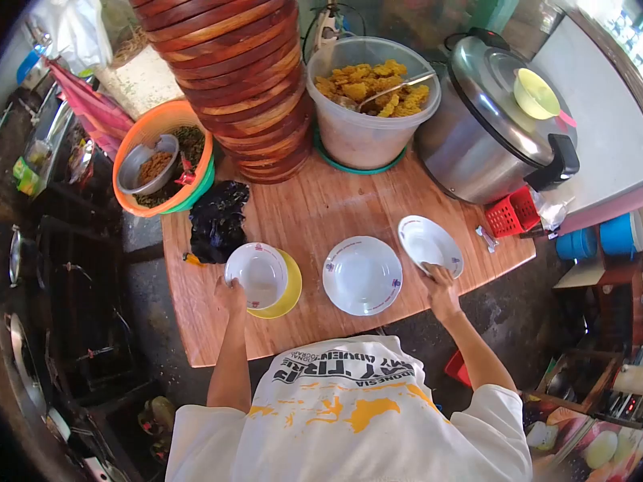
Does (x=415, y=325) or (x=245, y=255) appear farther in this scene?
(x=415, y=325)

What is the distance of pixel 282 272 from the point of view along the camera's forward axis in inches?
23.47

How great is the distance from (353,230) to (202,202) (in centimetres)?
42.4

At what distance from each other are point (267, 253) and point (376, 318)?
0.330 m

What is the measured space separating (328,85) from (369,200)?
0.334 metres

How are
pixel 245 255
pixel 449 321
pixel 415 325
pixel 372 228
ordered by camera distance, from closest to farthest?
pixel 449 321 → pixel 245 255 → pixel 372 228 → pixel 415 325

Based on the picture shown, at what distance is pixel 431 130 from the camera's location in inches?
21.87

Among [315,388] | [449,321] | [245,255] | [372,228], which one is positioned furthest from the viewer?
[372,228]

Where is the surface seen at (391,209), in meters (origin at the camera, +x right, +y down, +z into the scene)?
(0.196, -0.087, 0.671)

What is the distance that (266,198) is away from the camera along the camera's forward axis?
0.689 meters

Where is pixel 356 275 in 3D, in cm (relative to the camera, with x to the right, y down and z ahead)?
(8.7, 8.5, 60.5)

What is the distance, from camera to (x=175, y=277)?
0.650 m

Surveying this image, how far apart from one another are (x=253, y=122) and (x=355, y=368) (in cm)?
45.1

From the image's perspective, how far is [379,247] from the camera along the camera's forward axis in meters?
0.628

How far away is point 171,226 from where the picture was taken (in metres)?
0.680

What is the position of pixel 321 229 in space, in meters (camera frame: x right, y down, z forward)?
(0.000, -0.031, 0.671)

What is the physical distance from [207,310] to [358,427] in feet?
1.859

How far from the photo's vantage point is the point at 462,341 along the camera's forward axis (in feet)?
1.332

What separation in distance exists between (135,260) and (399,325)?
1.942m

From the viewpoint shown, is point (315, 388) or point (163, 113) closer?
point (315, 388)

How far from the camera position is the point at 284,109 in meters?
0.420

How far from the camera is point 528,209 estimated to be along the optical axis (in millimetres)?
562

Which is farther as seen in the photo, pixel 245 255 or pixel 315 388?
pixel 245 255
